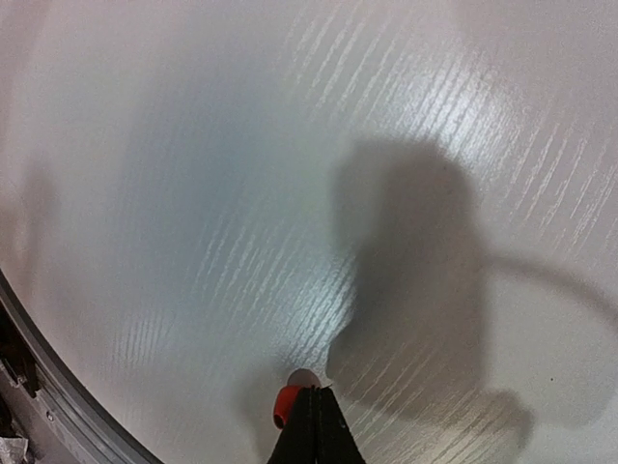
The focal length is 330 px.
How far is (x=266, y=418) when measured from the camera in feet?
0.384

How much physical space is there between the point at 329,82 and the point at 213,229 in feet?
0.197

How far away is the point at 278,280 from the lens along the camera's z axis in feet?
0.337

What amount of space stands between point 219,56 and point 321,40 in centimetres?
3.5

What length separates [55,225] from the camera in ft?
0.487

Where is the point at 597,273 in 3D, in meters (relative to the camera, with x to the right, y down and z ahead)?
(0.082, 0.012, 0.069)

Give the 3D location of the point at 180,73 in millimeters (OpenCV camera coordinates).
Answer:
(-46, -56, 102)

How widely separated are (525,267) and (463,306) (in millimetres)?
21

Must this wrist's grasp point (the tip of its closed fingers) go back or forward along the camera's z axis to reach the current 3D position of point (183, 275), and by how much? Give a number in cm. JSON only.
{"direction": "forward", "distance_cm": 2.4}

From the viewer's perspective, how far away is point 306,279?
0.326ft

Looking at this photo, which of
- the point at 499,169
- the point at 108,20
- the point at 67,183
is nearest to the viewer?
the point at 499,169

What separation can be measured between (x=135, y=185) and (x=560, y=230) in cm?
14.6

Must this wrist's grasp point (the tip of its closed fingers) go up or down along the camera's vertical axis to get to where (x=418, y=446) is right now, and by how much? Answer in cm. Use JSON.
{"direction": "down", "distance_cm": 2.5}

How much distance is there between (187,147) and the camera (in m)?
0.106

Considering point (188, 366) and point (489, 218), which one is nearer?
point (489, 218)

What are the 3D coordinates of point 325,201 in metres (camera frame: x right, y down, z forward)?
(0.004, -0.008, 0.093)

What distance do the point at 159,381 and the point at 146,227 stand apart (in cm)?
7.7

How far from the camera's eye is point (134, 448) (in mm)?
171

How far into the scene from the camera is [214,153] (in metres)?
0.103

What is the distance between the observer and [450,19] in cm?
7.1

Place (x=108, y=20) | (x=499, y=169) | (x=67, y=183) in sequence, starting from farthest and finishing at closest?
(x=67, y=183) > (x=108, y=20) > (x=499, y=169)

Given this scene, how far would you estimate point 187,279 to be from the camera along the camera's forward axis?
0.382 feet

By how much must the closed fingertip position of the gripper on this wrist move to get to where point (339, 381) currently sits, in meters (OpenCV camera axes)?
(0.008, -0.003, 0.009)

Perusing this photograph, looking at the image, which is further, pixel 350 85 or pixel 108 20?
pixel 108 20

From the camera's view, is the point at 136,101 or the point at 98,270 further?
the point at 98,270

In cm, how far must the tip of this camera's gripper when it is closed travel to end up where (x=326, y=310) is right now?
2.9

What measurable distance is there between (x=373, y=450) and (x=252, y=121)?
0.405ft
